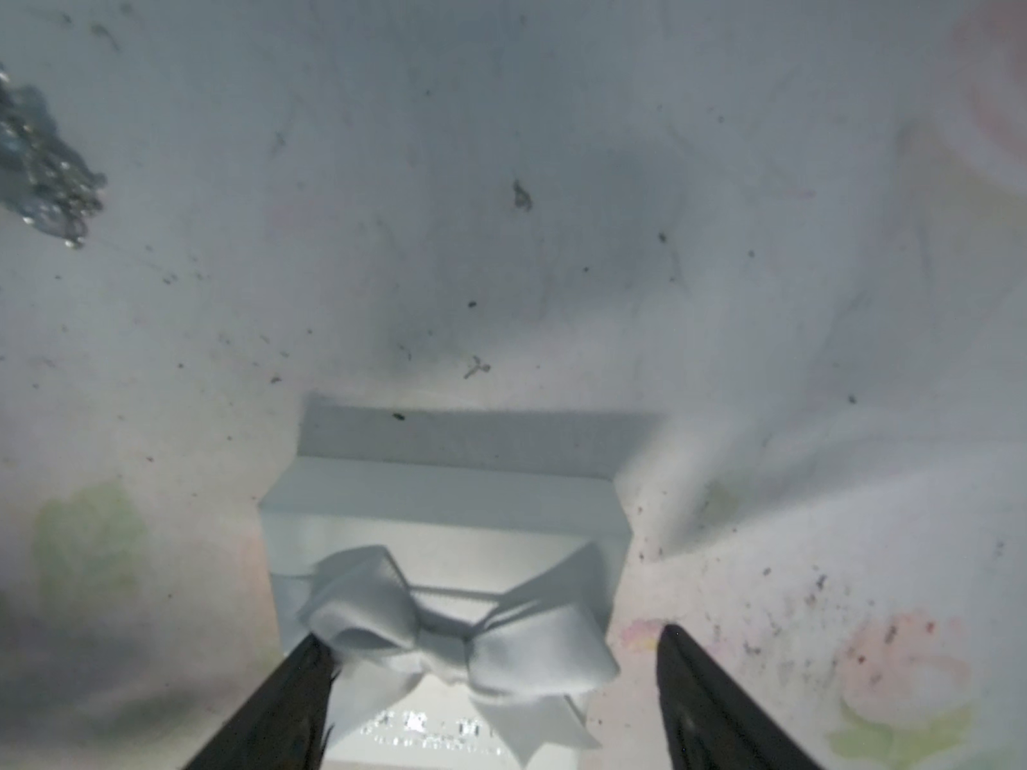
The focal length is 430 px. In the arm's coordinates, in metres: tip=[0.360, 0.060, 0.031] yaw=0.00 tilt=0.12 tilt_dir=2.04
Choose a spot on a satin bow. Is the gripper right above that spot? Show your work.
Satin bow: at (455, 632)
Where the gripper would land: (487, 646)
Error right in the image ≈ -0.006 m
Error up in the image ≈ 0.007 m
Image right, in the arm's axes = (cos(yaw), sin(yaw)) = (cos(0.00), sin(0.00)) = (1.000, 0.000)
Image up, in the arm's axes = (-sin(yaw), cos(yaw)) = (0.000, 1.000)
Move = error right × image right + error up × image up = -0.006 × (1.000, 0.000) + 0.007 × (0.000, 1.000) = (-0.006, 0.007) m
New position = tip + move = (0.360, 0.060) + (-0.006, 0.007) = (0.354, 0.067) m
Length of the move = √((-0.006)² + 0.007²) = 0.009 m
Lined up (within 0.02 m)? 0.009 < 0.02, so yes
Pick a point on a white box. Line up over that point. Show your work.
White box: at (449, 520)
Where the gripper would land: (487, 646)
Error right in the image ≈ -0.007 m
Error up in the image ≈ 0.030 m
Image right, in the arm's axes = (cos(yaw), sin(yaw)) = (cos(0.00), sin(0.00)) = (1.000, 0.000)
Image up, in the arm's axes = (-sin(yaw), cos(yaw)) = (0.000, 1.000)
Move = error right × image right + error up × image up = -0.007 × (1.000, 0.000) + 0.030 × (0.000, 1.000) = (-0.007, 0.030) m
New position = tip + move = (0.360, 0.060) + (-0.007, 0.030) = (0.353, 0.090) m
Length of the move = √((-0.007)² + 0.030²) = 0.031 m
Lined up before the move (within 0.02 m)? 0.031 ≥ 0.02, so no
